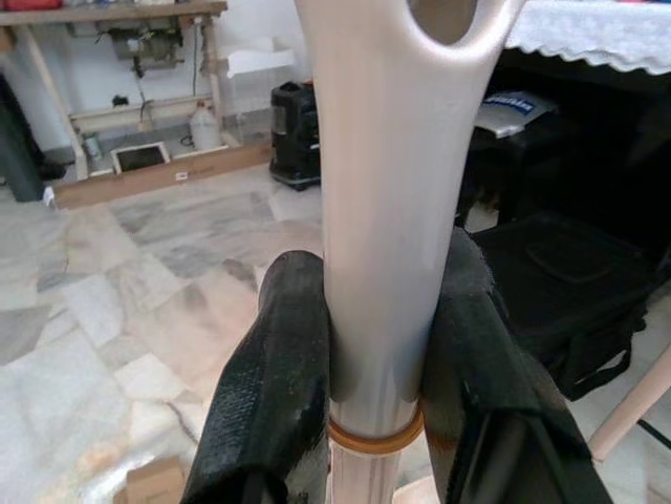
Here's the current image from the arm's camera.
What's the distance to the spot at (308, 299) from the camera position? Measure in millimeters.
77 millimeters.
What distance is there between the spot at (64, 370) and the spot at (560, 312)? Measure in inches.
I get 45.5 inches.
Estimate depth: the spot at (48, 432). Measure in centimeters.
About 90.9 centimeters from the camera.
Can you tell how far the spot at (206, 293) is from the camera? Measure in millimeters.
The camera is 1274 millimeters from the spot at (206, 293).
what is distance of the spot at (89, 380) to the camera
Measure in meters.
1.015 meters from the camera.
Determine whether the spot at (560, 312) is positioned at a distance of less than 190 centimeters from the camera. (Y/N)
Y
